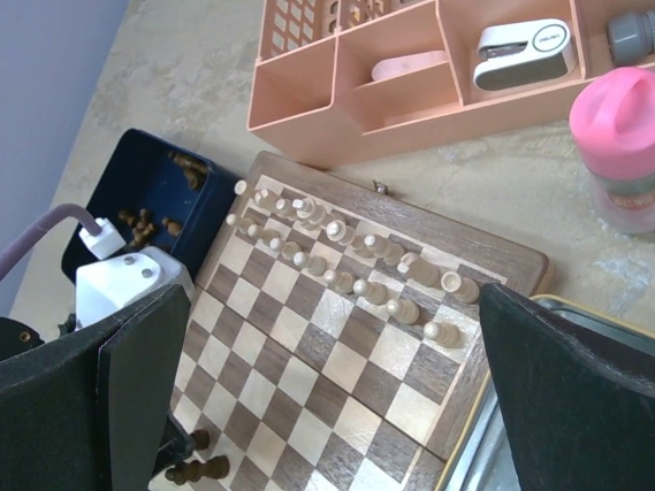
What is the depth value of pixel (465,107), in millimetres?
around 349 millimetres
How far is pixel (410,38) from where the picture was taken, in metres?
around 0.367 metres
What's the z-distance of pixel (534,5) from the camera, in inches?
around 12.7 inches
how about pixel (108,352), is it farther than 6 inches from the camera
no
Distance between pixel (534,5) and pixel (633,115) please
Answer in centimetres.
around 15.8 centimetres
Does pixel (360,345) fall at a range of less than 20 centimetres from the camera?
no
